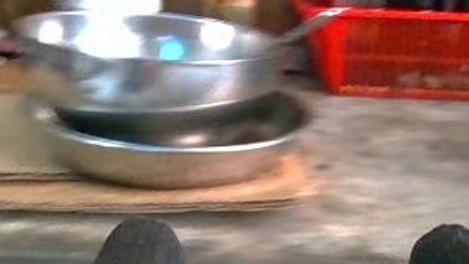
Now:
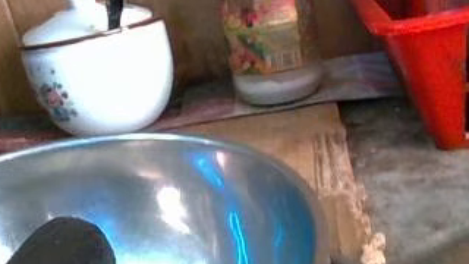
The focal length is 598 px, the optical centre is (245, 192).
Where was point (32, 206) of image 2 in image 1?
[134, 32]
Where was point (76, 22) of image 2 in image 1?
out of view
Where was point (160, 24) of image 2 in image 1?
out of view
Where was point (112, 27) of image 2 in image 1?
out of view
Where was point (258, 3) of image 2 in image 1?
out of view
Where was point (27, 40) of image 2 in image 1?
out of view
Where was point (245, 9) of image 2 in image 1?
out of view
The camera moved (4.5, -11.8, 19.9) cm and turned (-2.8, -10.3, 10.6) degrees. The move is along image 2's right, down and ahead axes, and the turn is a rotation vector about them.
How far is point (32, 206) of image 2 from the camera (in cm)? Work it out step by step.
Same point in image 1: (134, 32)
Lens distortion: small
Corrected for the turn = (134, 32) rotated by (2.8, 10.3, -10.6) degrees = (212, 17)
Shift in y = 17 - 206 = -189 px
Pixels from centre = 17 - 192 = -175 px
Depth = (focal length × move down - pixels from centre × move ahead) / shift = (598 × (-11.8) - (-175) × 19.9) / (-189) = (-7056.4 - (-3482.5)) / (-189) = -3573.9 / (-189) = 18.9 cm
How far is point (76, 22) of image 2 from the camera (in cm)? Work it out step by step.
Same point in image 1: out of view, so can't triangulate
Depth by eye ≈ 44.9 cm
